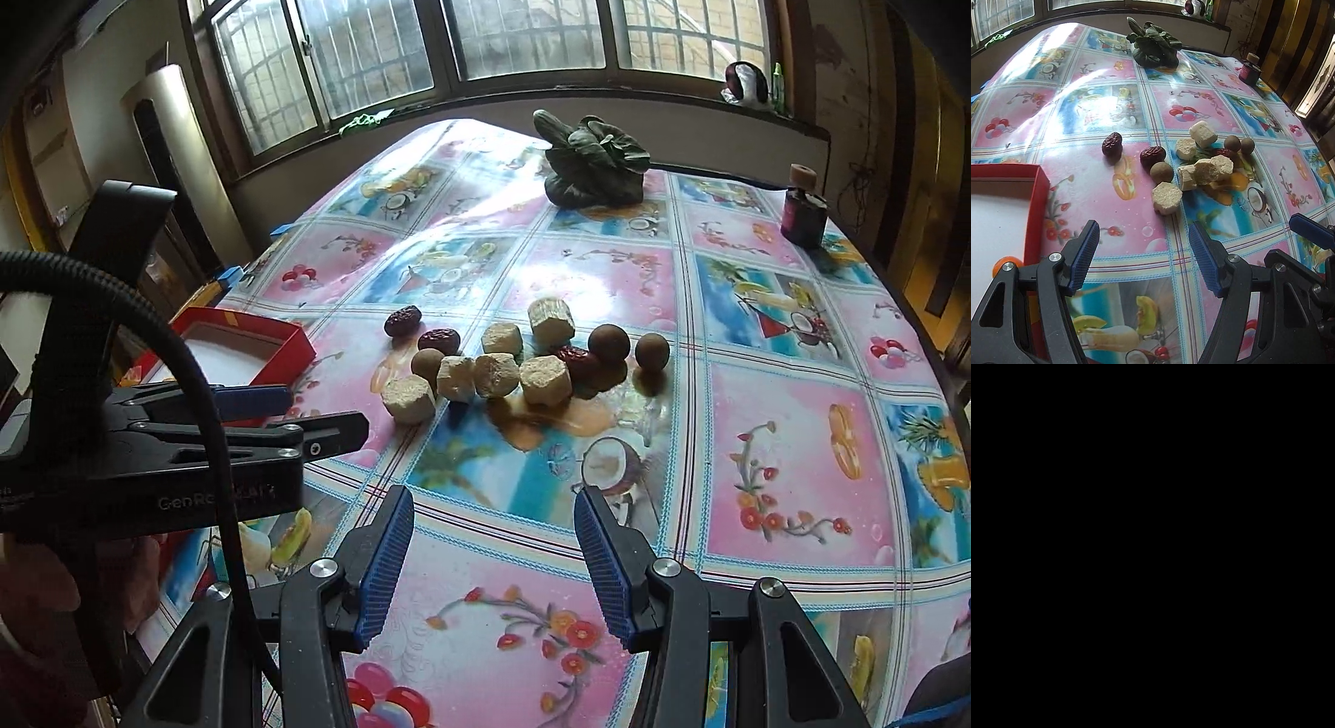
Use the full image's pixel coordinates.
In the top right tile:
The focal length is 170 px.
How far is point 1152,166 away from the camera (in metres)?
0.18

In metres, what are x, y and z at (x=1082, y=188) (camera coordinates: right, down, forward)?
(-0.069, 0.006, 0.160)

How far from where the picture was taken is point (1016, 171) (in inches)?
5.25

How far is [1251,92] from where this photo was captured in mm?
345

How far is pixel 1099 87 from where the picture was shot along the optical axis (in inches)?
10.00

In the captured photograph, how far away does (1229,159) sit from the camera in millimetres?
182

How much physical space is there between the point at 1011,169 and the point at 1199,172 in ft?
0.62

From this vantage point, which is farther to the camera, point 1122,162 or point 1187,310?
point 1122,162

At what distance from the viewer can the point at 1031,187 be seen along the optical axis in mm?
147

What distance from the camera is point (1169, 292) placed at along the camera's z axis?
121mm

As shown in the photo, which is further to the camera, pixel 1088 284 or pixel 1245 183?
pixel 1245 183

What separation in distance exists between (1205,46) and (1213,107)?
1.22 m

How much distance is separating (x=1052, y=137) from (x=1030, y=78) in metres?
0.17

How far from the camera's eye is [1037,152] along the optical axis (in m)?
0.17

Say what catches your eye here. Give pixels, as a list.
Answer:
- red tray (1035, 179)

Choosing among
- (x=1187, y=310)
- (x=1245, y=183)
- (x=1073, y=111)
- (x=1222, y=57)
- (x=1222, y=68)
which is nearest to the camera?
(x=1187, y=310)

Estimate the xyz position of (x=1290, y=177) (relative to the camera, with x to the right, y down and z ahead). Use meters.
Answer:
(0.218, -0.007, 0.210)

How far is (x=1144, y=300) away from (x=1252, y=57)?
545mm
